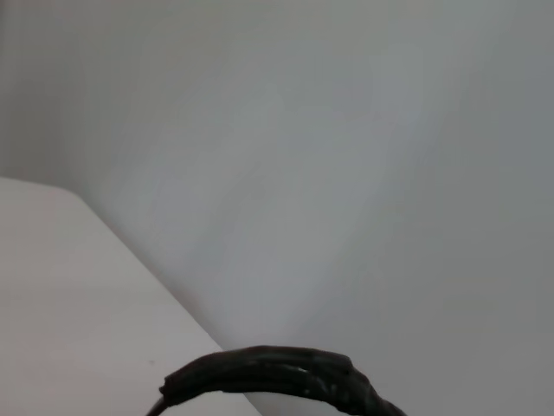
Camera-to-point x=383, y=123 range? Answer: 48 cm
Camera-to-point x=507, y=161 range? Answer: 41 cm
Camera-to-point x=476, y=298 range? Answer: 41 cm
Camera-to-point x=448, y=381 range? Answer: 42 cm
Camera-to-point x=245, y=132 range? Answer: 59 cm
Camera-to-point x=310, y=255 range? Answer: 52 cm
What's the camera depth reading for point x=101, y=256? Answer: 61 cm
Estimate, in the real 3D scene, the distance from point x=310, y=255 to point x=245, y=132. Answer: 17 cm
